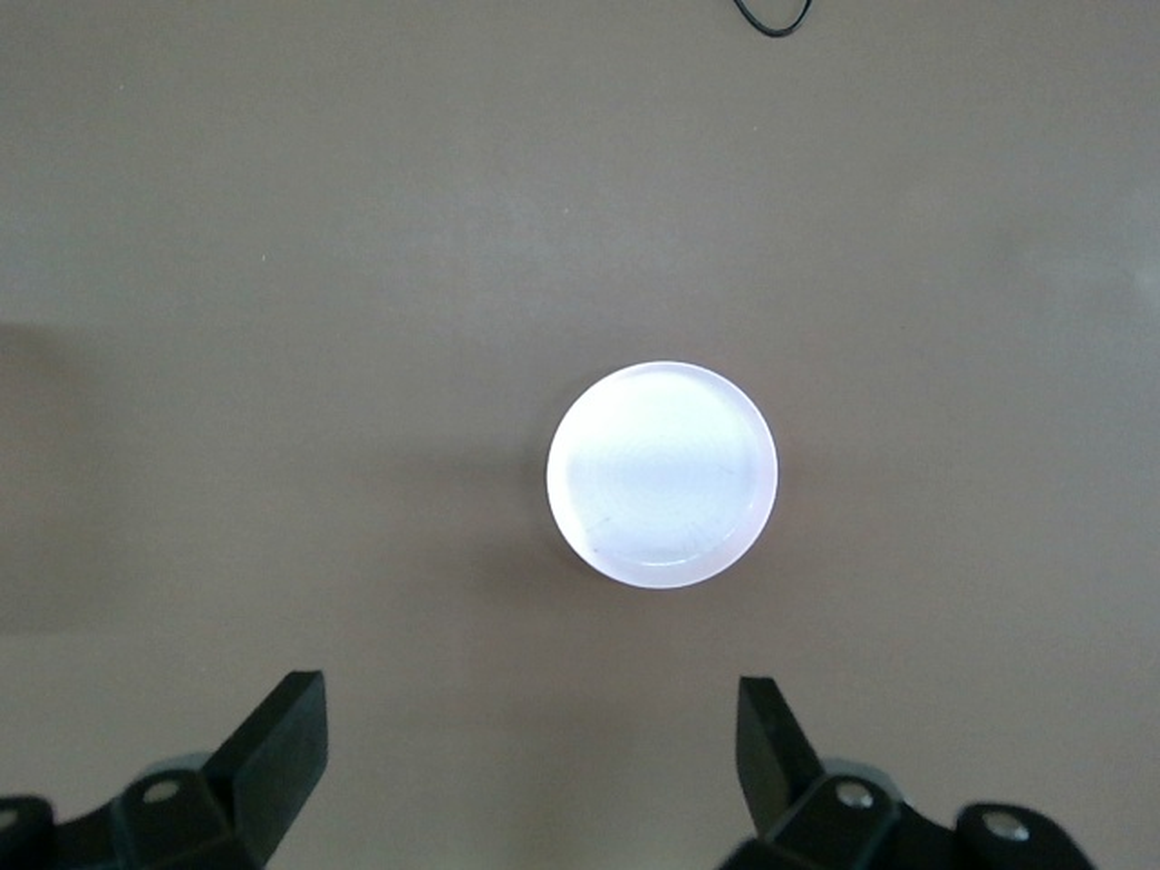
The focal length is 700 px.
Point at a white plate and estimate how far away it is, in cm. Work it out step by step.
Pixel: (662, 461)
Edge pixels: (581, 555), (742, 394)
Size in the image = sqrt((742 - 581)^2 + (555 - 394)^2) = 228 px
True size: about 18.3 cm
Depth = focal length * true size / size in the image = 700 * 18.3 / 228 = 56.2 cm
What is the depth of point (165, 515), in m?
0.575
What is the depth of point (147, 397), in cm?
56.0
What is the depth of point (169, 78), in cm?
52.6
